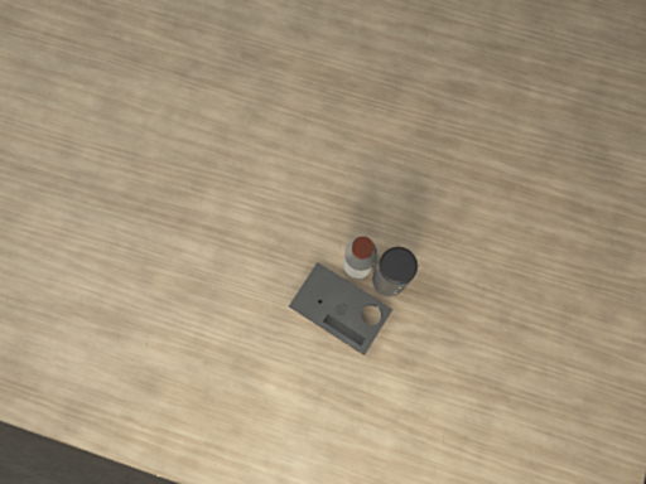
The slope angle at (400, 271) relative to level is 0°.
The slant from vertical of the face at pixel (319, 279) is 90°.
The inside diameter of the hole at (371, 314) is 3 centimeters.
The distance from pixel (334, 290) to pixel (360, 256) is 13 centimeters.
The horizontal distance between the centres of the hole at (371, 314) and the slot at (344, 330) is 5 centimeters.
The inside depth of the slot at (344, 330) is 1 centimeter.
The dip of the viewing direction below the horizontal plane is 77°.
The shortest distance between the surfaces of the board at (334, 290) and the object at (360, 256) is 1 centimeter.
